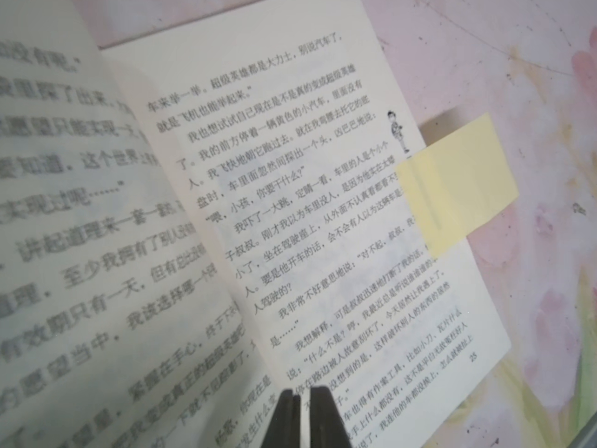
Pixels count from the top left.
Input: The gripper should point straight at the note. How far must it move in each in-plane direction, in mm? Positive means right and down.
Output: (83, -32)
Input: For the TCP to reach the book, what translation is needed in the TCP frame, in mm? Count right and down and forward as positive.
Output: (-3, -27, 60)
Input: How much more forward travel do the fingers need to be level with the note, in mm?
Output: 100
